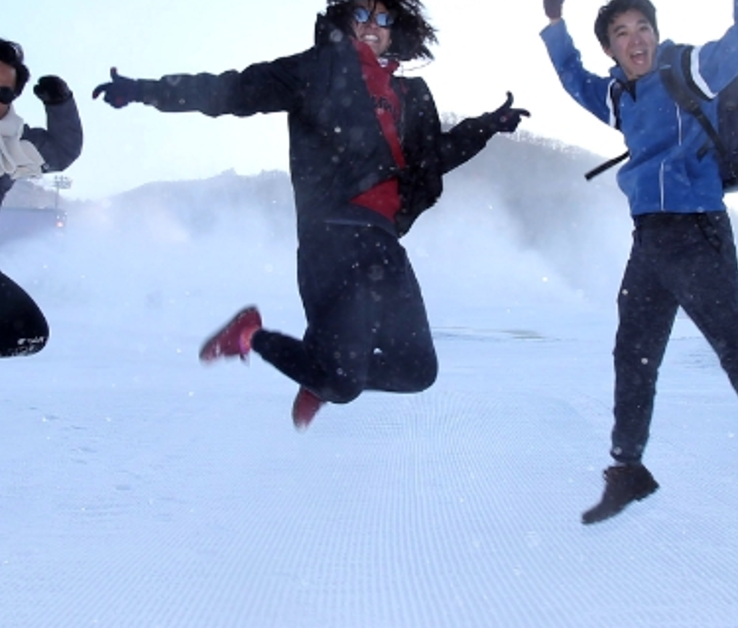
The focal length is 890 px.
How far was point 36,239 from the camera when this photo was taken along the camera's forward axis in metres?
26.4

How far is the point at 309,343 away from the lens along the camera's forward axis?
10.5 feet

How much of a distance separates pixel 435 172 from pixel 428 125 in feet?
0.75

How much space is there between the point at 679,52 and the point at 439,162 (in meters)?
0.93

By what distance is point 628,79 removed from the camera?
11.3ft

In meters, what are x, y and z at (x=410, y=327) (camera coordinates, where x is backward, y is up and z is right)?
(-3.35, -0.05, 0.15)

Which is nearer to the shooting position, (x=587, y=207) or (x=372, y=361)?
(x=372, y=361)

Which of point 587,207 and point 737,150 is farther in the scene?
point 587,207

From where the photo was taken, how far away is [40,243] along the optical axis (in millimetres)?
26393

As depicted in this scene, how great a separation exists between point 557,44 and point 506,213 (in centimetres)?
4203

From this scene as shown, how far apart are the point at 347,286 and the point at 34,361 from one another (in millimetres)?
9945

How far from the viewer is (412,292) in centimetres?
343

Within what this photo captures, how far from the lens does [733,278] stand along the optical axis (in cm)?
328

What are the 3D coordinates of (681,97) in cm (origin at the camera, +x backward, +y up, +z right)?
(-321, 76, 109)

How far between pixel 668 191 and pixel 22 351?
8.09 feet

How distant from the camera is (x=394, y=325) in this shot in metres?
3.33

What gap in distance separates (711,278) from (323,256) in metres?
1.37

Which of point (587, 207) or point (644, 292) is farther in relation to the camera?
point (587, 207)

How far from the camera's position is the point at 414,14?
3538 mm

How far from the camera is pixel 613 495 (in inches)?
141

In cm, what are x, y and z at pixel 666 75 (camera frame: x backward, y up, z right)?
(-324, 85, 105)
